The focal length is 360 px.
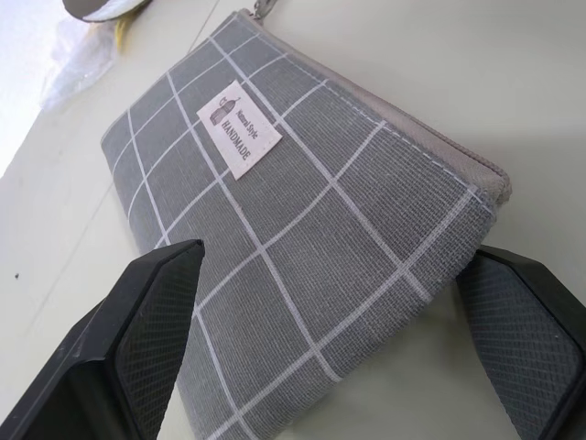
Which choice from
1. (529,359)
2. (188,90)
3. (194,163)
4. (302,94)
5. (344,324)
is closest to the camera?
(529,359)

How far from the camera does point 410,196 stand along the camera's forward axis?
0.300ft

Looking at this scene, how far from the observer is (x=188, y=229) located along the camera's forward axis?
0.145 meters

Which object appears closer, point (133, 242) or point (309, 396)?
point (309, 396)

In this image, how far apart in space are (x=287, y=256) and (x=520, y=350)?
63 mm

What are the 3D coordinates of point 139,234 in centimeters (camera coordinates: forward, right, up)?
(16.7, -7.1, -0.6)

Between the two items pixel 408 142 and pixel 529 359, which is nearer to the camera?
pixel 529 359

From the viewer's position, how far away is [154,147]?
184 millimetres

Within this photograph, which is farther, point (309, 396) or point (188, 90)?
point (188, 90)

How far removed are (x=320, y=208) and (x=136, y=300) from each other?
0.197 ft

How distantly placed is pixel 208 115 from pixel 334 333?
117mm

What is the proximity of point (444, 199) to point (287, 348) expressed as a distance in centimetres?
5.6

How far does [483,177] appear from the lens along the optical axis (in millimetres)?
85

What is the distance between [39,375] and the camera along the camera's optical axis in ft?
0.182

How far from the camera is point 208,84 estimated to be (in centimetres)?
17.6

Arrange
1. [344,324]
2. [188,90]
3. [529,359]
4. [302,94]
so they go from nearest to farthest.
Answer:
[529,359], [344,324], [302,94], [188,90]

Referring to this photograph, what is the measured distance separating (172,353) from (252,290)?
0.039 metres

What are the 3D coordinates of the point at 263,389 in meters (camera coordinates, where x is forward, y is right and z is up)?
(0.100, -0.008, -0.046)

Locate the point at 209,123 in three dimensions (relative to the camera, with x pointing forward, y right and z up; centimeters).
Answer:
(16.2, -3.7, 4.5)

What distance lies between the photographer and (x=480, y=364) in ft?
0.293

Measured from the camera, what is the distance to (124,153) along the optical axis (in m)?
0.201

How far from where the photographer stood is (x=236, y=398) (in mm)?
104

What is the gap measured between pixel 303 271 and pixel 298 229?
0.045 feet
